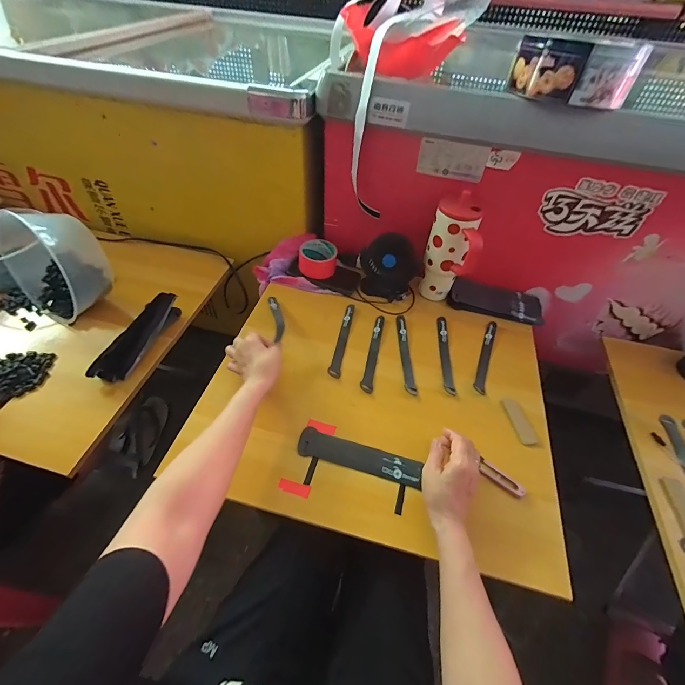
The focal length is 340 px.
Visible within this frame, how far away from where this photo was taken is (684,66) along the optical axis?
1.59m

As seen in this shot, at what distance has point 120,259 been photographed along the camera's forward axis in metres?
0.85

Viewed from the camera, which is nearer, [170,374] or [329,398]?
[329,398]

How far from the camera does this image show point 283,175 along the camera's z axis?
120.2 centimetres

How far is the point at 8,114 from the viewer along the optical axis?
3.169 feet

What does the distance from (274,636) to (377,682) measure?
0.14m

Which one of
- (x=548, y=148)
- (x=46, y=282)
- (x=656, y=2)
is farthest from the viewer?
(x=656, y=2)

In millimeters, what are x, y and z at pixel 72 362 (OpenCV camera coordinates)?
(-582, 42, 741)

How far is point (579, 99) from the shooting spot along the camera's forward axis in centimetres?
51.9

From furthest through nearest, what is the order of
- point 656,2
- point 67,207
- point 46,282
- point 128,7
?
point 128,7 > point 656,2 > point 67,207 > point 46,282

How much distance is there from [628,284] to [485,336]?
12.76 inches

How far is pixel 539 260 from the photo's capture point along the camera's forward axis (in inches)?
29.87

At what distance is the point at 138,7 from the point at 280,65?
0.72 m

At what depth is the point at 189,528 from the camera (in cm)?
36.5

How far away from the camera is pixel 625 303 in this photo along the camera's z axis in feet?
2.54

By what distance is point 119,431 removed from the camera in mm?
1071

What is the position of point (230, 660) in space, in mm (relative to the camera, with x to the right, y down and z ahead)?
(-142, 402, 434)

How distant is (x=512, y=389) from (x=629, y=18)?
2.14 m

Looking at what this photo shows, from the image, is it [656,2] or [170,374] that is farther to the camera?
[656,2]

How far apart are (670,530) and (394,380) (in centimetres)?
49.1

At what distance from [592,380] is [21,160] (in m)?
1.84

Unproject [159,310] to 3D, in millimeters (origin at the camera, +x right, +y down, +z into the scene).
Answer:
(-386, -66, 723)

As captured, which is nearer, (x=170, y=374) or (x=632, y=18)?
(x=170, y=374)
